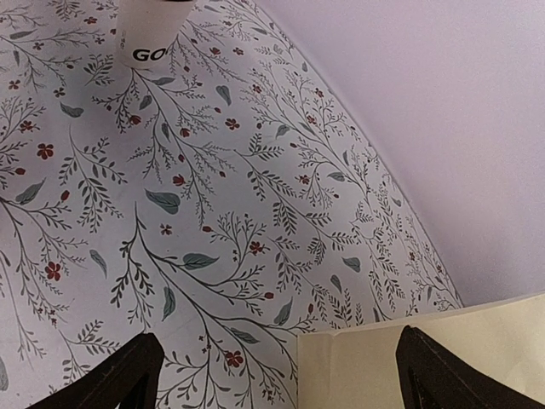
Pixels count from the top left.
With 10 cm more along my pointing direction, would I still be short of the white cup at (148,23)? Yep.
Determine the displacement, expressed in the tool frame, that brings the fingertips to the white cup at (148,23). 119 mm left; 146 mm up; 210 mm forward.
